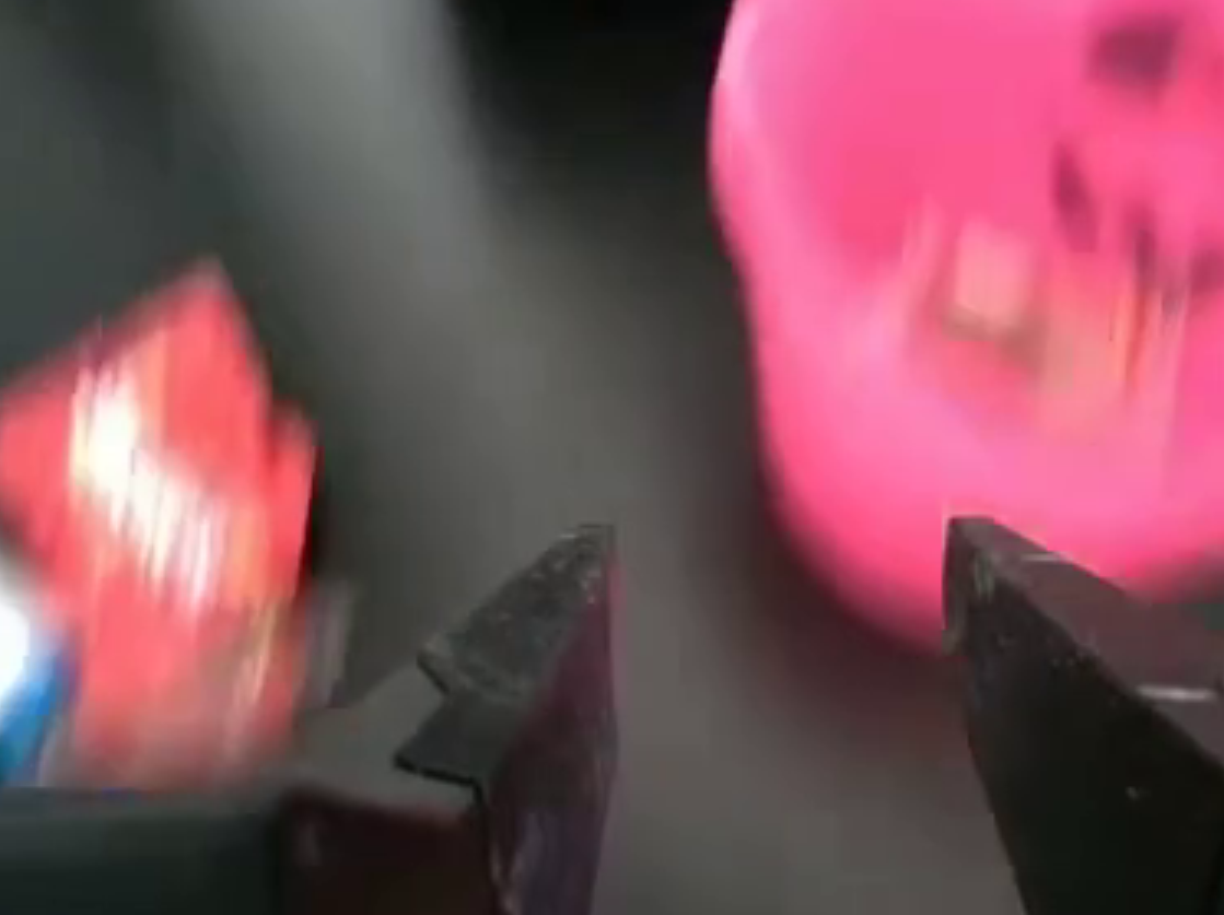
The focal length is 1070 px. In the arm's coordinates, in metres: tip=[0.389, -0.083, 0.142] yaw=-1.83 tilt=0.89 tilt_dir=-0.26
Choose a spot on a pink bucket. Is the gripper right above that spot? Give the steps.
Pink bucket: at (1156, 208)
Where the gripper would land: (725, 817)
Gap right in the picture ≈ 0.110 m
Gap up in the picture ≈ 0.139 m
Picture right, in the arm's axes = (cos(yaw), sin(yaw)) = (cos(-1.83), sin(-1.83)) = (-0.256, -0.967)
Picture up, in the arm's axes = (-sin(yaw), cos(yaw)) = (0.967, -0.256)
Move = gap right × picture right + gap up × picture up = 0.110 × (-0.256, -0.967) + 0.139 × (0.967, -0.256) = (0.106, -0.142) m
Target = tip + move = (0.389, -0.083) + (0.106, -0.142) = (0.495, -0.225) m
Distance to move = √(0.106² + (-0.142)²) = 0.177 m
Lined up (within 0.02 m)? 0.177 ≥ 0.02, so no
